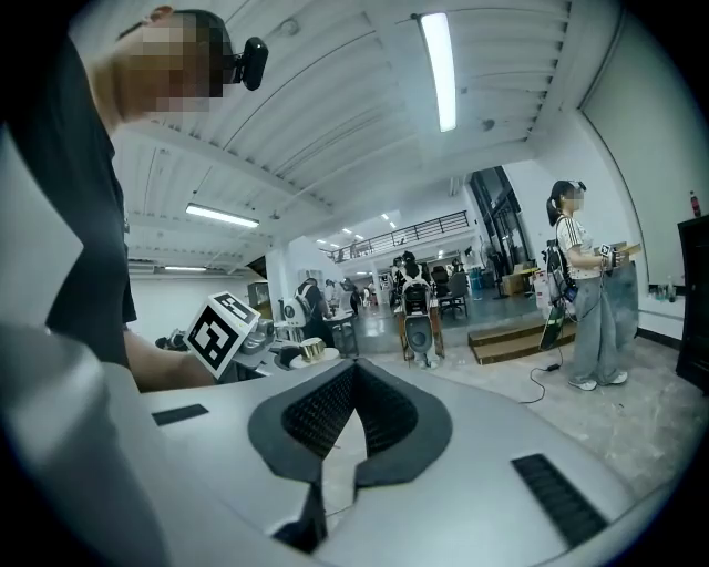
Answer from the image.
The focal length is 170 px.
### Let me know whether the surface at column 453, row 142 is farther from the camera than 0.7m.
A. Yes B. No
A

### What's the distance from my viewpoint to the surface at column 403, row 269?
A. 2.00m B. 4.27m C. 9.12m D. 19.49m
A

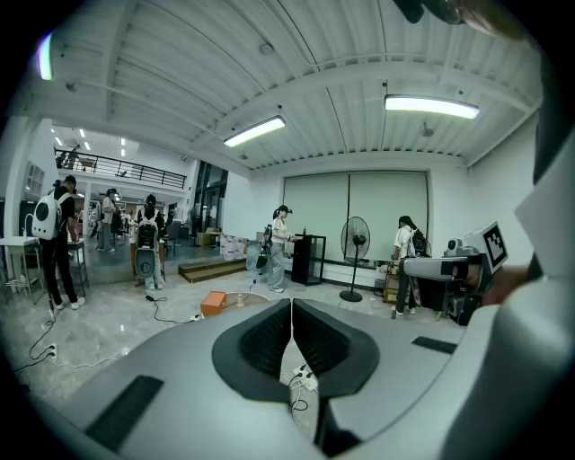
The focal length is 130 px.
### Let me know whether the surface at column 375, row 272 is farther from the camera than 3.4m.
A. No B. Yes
A

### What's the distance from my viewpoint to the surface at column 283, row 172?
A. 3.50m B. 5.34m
A

